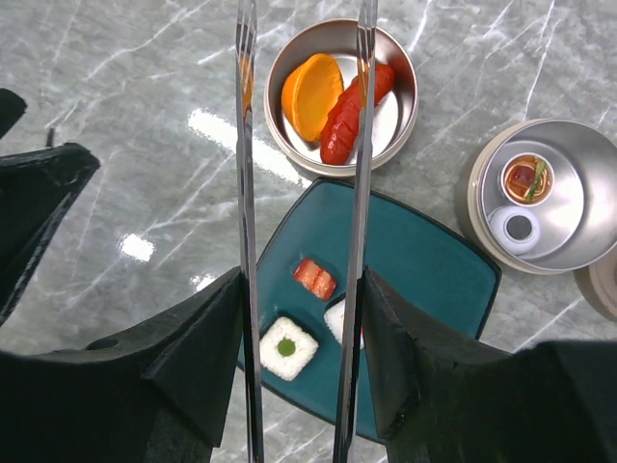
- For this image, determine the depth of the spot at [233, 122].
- Around 33.1 cm.
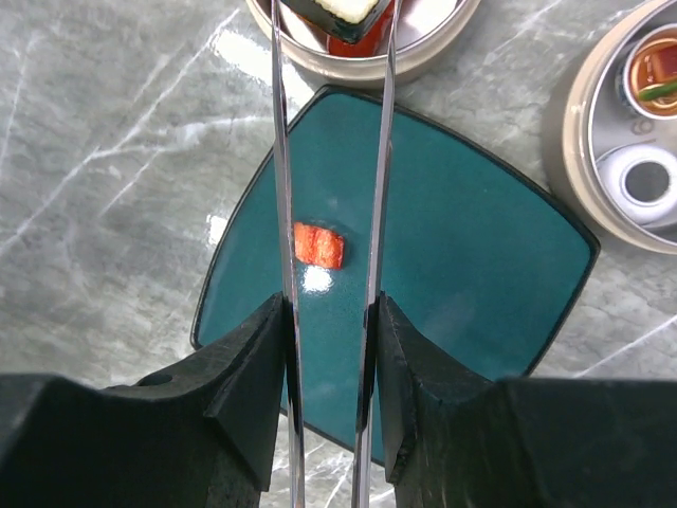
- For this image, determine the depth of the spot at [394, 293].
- Around 23.9 cm.
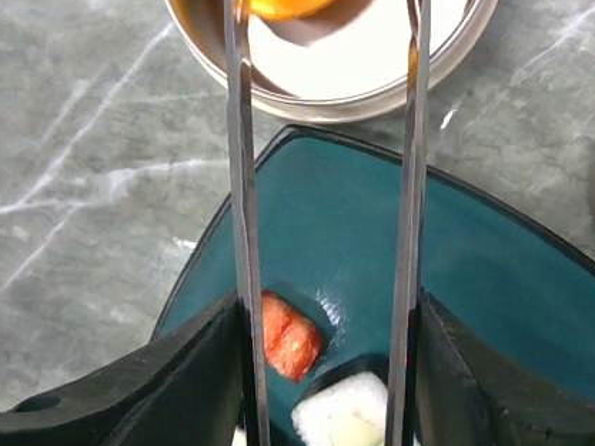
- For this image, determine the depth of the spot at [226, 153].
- Around 24.5 cm.
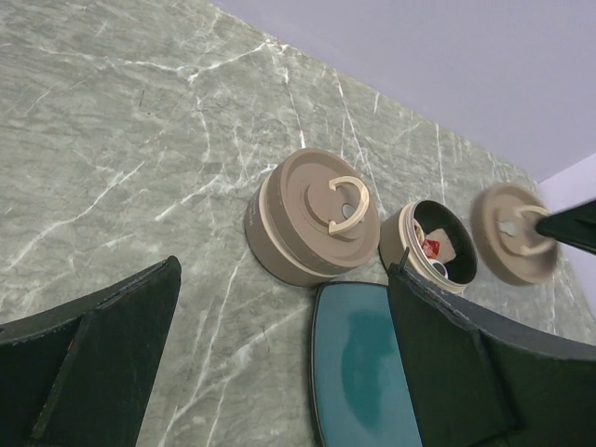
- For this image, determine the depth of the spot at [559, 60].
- Around 58.6 cm.
